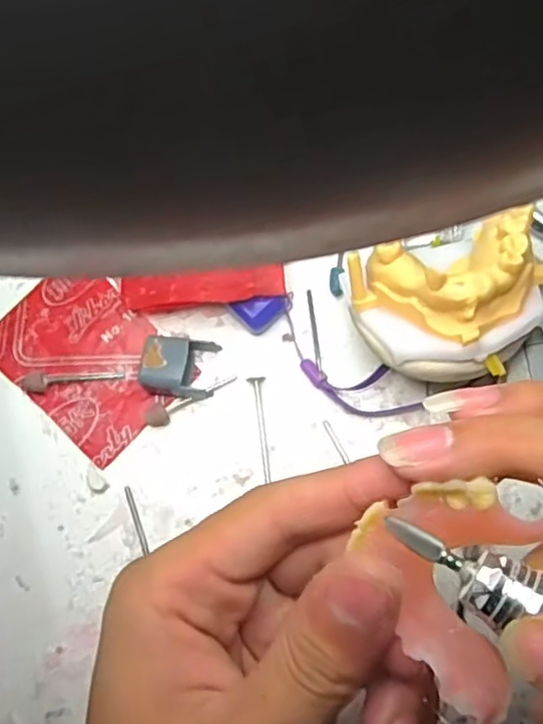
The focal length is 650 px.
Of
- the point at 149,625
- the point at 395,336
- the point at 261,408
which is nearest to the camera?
the point at 149,625

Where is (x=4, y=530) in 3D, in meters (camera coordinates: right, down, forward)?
(-0.110, 0.069, 0.271)

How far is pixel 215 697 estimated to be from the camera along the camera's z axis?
0.151m

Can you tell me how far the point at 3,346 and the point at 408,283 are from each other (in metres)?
0.180

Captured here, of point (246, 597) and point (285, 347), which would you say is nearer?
point (246, 597)

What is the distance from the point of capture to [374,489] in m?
0.155

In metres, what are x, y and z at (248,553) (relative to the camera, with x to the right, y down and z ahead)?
(-0.005, 0.047, 0.158)

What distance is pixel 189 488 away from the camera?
0.271 meters

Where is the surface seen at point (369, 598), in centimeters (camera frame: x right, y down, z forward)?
(2.1, 5.0, 13.7)

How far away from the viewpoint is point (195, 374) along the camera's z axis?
0.285m

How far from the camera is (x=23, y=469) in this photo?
0.280 meters

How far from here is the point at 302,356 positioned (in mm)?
283

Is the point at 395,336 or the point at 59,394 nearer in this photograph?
the point at 395,336

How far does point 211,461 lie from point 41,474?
0.072m

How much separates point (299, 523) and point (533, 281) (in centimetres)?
14.2

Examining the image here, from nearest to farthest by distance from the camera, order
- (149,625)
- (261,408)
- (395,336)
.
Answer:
(149,625) < (395,336) < (261,408)

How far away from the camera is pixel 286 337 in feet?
0.939

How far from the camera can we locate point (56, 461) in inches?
10.99

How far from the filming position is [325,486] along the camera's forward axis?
157 mm

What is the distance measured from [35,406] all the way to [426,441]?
19.5 centimetres

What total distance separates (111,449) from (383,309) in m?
0.127

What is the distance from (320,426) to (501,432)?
0.445 ft
